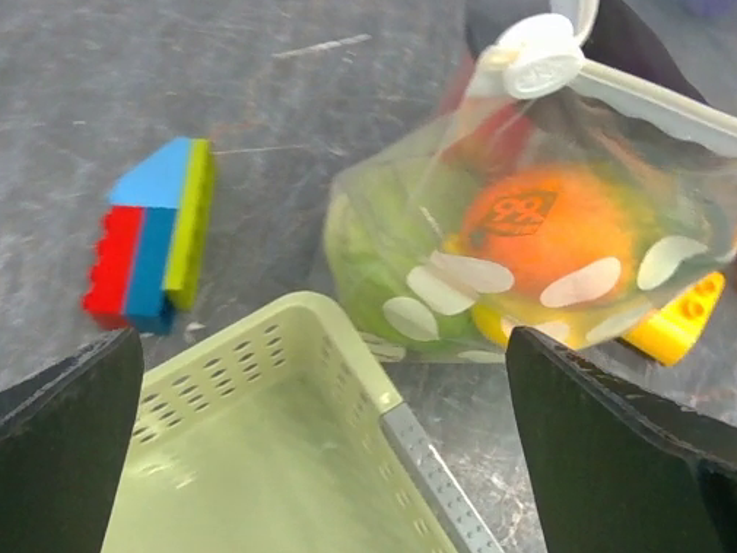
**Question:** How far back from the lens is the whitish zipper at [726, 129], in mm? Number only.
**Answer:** 153

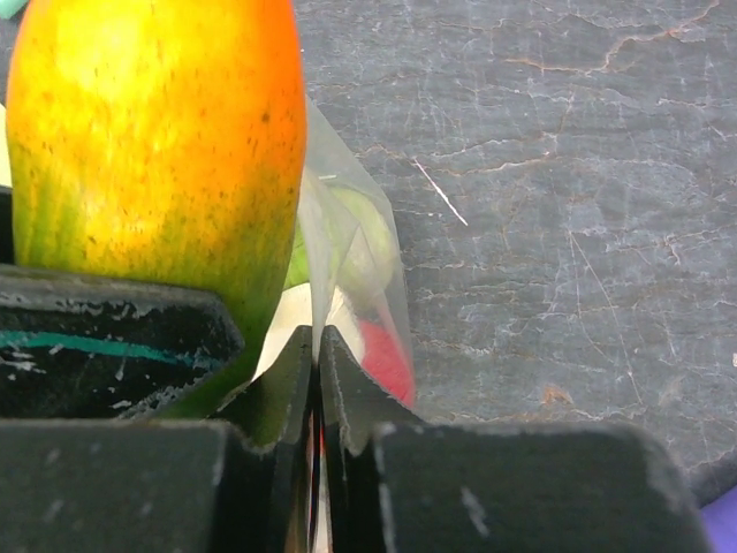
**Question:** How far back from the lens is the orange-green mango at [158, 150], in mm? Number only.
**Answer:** 73

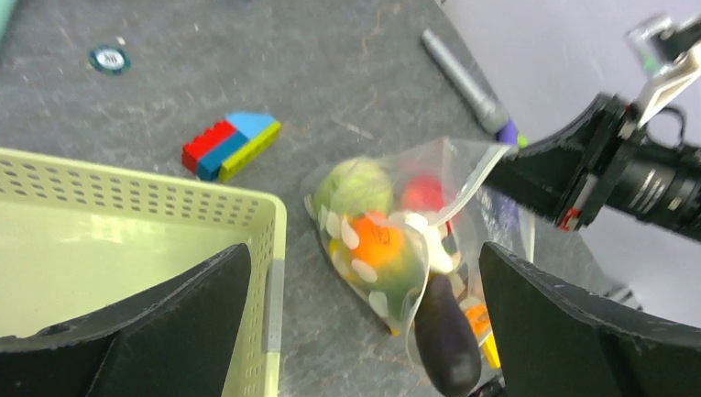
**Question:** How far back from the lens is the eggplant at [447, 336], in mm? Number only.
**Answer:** 276

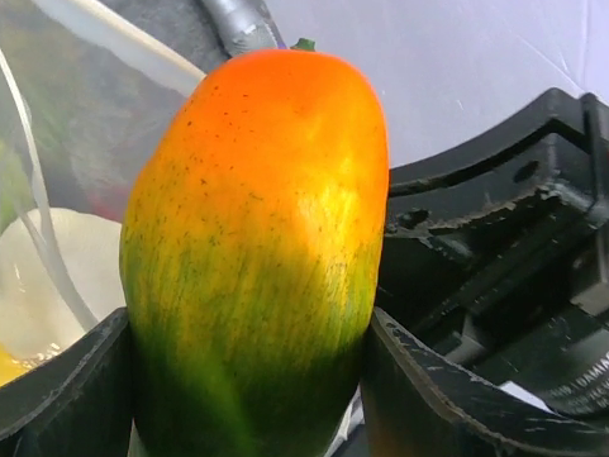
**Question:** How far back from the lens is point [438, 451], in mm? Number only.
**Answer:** 76

